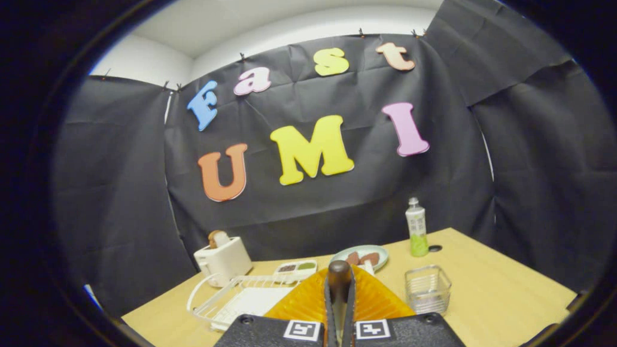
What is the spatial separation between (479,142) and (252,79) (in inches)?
52.95

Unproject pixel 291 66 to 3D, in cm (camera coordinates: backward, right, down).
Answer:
(-98.0, -13.4, -73.3)

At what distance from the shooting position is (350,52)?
37.61 inches

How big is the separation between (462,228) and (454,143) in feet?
1.675

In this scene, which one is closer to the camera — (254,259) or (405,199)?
(405,199)

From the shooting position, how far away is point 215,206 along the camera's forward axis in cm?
95.2

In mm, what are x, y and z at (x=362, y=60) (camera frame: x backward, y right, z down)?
(-937, 284, -795)

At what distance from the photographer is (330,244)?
84.9 cm

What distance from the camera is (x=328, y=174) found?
0.898 m

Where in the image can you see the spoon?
(339, 282)

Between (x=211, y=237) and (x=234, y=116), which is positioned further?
(x=234, y=116)

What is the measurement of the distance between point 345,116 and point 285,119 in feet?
0.999

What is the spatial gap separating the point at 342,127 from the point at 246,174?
54.7 centimetres

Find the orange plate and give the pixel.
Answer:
[371,300]

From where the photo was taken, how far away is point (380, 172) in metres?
0.839

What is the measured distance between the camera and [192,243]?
0.930 metres

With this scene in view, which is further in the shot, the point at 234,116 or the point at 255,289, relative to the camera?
the point at 234,116

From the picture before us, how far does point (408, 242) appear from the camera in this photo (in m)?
0.648

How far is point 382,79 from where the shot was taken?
0.898 metres
